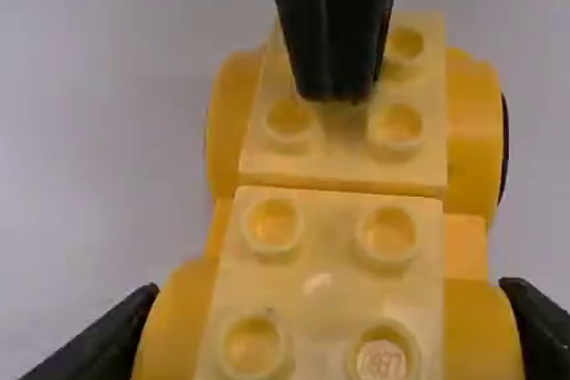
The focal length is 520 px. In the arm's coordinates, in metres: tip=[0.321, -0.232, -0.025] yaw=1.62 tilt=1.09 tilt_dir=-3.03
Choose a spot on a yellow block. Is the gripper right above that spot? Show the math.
Yellow block: at (322, 343)
Going straight down, the gripper lands at: (331, 310)
Error right in the image ≈ 0.002 m
Error up in the image ≈ -0.012 m
Image right, in the arm's axes = (cos(yaw), sin(yaw)) = (cos(1.62), sin(1.62)) = (-0.049, 0.999)
Image up, in the arm's axes = (-sin(yaw), cos(yaw)) = (-0.999, -0.049)
Move = error right × image right + error up × image up = 0.002 × (-0.049, 0.999) + (-0.012) × (-0.999, -0.049) = (0.012, 0.003) m
Goal = tip + move = (0.321, -0.232) + (0.012, 0.003) = (0.333, -0.229) m
Length of the move = √(0.012² + 0.003²) = 0.012 m
Lined up (within 0.02 m)? 0.012 < 0.02, so yes
